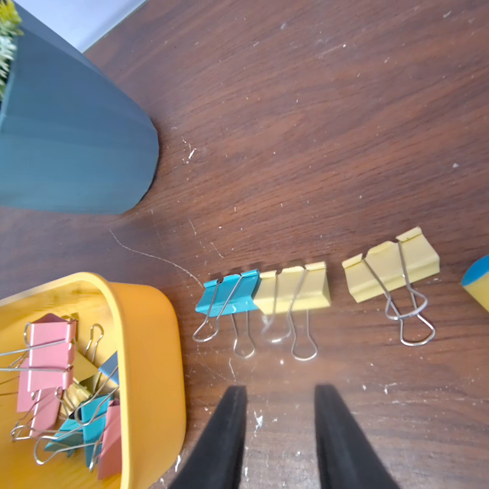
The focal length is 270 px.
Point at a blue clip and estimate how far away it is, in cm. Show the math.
Location: (219, 289)
Edge pixels: (224, 277), (231, 313)
Apparent size = sqrt((231 - 224)^2 + (313 - 277)^2) = 37 px
True size ≈ 2.8 cm
Distance = focal length * true size / apparent size = 270 * 2.8 / 37 = 20.4 cm
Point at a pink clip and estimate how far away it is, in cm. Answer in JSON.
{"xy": [50, 330], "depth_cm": 25.2}
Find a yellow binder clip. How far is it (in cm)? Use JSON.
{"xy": [395, 263], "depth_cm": 16.2}
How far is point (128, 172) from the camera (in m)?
0.246
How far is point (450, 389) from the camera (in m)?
0.153
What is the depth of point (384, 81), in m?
0.190
